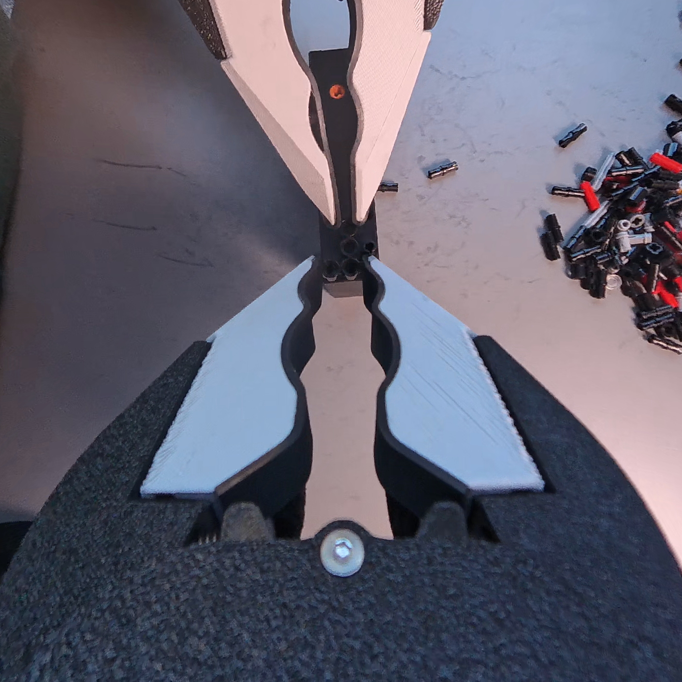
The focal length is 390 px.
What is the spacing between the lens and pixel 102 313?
0.738 feet

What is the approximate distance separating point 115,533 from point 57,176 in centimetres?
24.8

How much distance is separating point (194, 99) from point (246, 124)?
0.036m

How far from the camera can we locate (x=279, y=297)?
0.111 m

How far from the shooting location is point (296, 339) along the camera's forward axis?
0.099m

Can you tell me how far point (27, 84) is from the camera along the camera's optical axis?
0.227 m

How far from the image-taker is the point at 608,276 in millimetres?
205

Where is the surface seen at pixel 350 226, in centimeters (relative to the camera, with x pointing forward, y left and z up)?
(15.6, -0.4, 4.8)

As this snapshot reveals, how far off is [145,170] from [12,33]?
0.108m

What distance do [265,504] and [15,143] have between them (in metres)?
0.276

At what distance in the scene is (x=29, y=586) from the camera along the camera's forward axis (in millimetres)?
56

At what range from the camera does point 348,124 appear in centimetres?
15.8

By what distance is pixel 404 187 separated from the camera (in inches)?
8.41

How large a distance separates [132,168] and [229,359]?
197 mm

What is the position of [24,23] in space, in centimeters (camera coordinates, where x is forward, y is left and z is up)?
(22.6, 19.7, 19.9)

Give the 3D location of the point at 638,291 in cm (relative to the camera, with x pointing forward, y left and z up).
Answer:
(20.2, -15.8, 2.8)

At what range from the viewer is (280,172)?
218 mm
